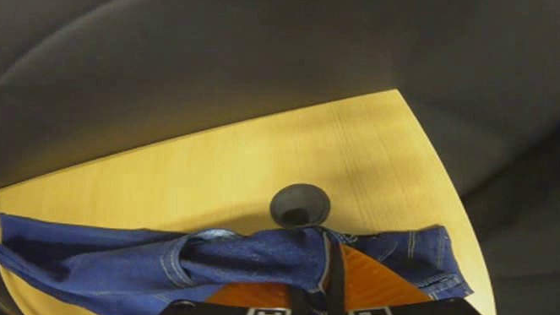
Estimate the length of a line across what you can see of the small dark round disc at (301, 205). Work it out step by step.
True size ≈ 5.2 cm
Edges: (269, 207), (330, 204)
Apparent size = √((330 - 269)² + (207 - 204)²) = 61 px
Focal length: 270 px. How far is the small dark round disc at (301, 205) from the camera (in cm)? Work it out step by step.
Distance from the camera = focal length · true size / apparent size = 270 · 5.2 / 61 = 23.0 cm
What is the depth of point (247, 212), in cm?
22.5
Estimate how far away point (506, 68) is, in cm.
24.1
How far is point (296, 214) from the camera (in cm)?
21.9
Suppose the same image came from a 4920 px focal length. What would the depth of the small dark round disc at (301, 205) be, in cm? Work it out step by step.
Distance from the camera = focal length · true size / apparent size = 4920 · 5.2 / 61 = 419.4 cm
